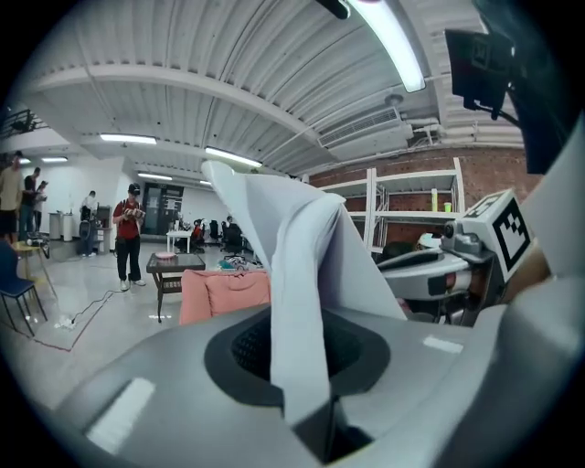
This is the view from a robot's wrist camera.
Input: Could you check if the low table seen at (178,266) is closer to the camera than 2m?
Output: yes
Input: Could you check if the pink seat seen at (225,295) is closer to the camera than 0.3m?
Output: no
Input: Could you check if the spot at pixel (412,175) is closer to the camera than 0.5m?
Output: no
